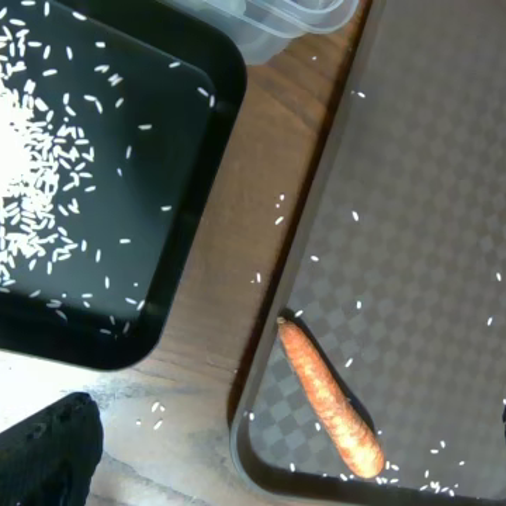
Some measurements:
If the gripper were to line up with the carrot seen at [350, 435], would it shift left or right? The carrot seen at [350, 435]? right.
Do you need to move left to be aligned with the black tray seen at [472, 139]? Nope.
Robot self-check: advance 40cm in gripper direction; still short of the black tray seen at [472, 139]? Nope.
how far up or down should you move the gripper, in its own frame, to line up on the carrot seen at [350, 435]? The gripper should go 167mm down.
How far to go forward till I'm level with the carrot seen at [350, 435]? Looks like 146mm.
